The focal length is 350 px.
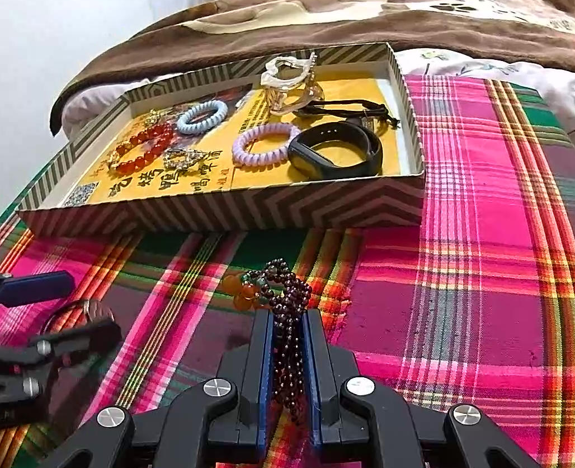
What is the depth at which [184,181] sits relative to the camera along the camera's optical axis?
253mm

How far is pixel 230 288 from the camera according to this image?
15.4cm

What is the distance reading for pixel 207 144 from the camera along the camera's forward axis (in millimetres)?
284

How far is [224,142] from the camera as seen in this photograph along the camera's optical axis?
28.0 centimetres

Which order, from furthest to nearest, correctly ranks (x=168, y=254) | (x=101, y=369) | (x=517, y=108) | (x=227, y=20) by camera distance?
1. (x=227, y=20)
2. (x=517, y=108)
3. (x=168, y=254)
4. (x=101, y=369)

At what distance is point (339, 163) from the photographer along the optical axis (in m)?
0.229

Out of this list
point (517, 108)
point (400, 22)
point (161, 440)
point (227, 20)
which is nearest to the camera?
point (161, 440)

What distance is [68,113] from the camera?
2.277ft

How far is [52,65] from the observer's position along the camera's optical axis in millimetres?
1145

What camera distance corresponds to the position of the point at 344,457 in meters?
0.064

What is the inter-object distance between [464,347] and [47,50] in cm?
172.8

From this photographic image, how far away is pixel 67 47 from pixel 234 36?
1067mm

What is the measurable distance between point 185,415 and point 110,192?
25.6cm

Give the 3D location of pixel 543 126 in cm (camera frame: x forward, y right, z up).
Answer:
(21.9, 21.5, 9.0)

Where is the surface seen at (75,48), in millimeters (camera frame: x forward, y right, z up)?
(1233, -1003, 882)

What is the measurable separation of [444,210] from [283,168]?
0.111m

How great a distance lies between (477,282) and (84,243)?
0.875ft

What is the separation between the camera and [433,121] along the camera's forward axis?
248 millimetres

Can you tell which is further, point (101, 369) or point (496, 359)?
point (101, 369)

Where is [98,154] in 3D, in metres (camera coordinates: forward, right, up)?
(0.344, -0.215, 0.091)

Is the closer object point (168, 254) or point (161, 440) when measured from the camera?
point (161, 440)

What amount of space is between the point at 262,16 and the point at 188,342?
904mm

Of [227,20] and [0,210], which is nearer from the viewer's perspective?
[227,20]
